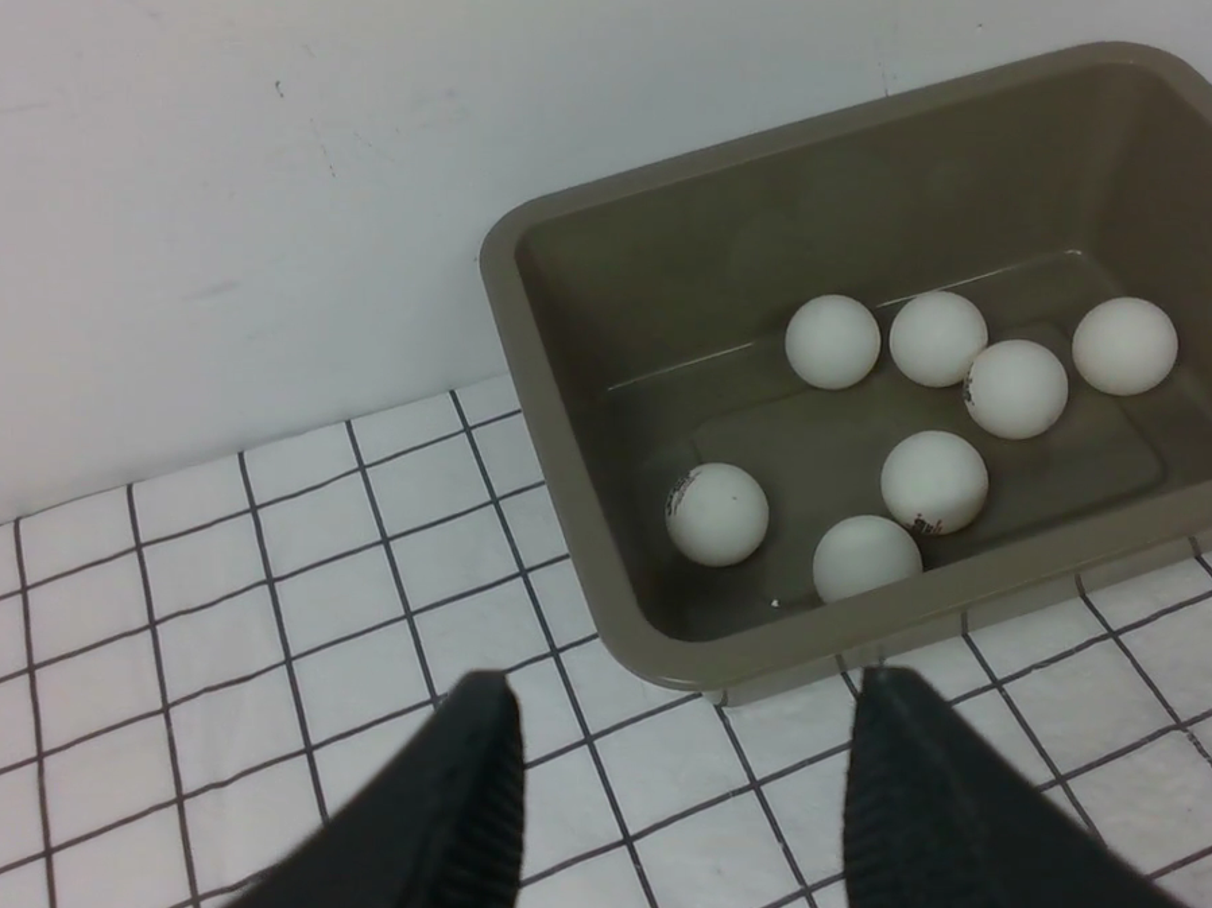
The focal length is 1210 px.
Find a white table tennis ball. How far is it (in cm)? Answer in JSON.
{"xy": [1122, 341], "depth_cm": 48.8}
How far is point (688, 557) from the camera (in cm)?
48.0
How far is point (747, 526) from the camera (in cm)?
45.6
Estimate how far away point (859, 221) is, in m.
0.523
